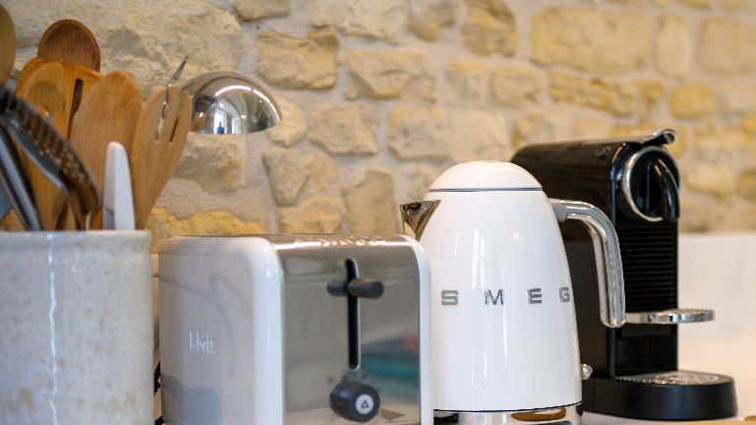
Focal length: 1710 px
**The white toaster at (297, 343) is how far from the white smeg electric kettle at (505, 297)?**
0.8 ft.

